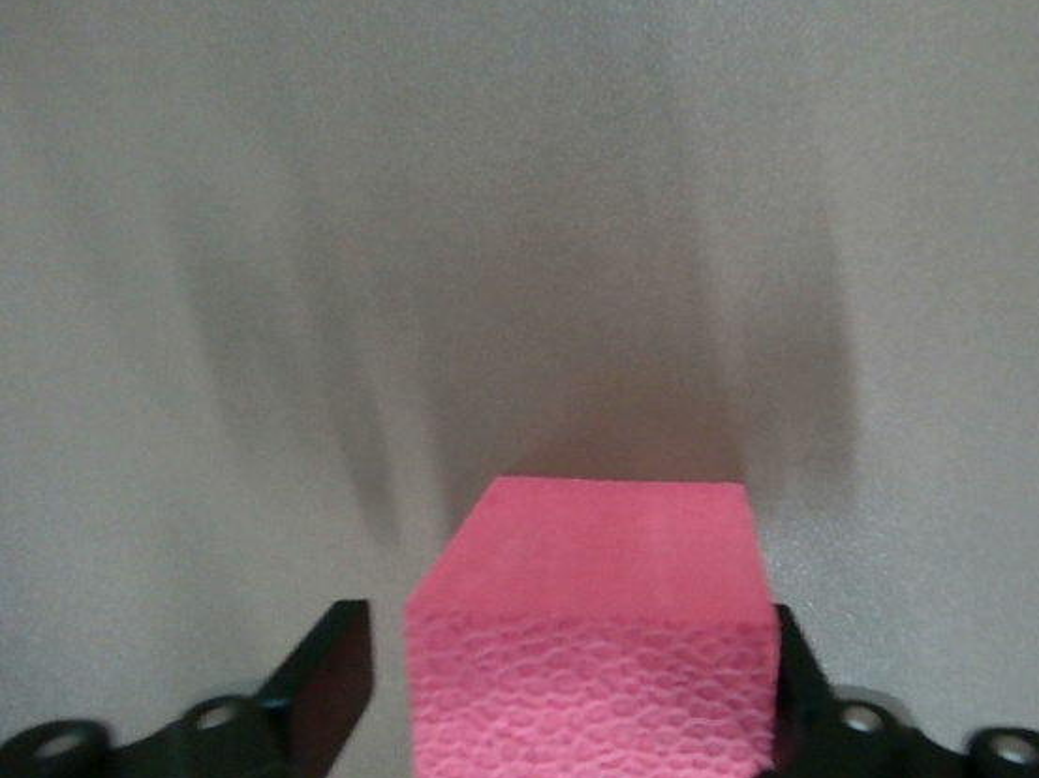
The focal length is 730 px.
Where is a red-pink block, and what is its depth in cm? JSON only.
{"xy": [590, 626], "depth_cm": 11.4}
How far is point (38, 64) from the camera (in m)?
0.165
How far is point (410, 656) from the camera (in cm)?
11.7
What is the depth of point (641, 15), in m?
0.151
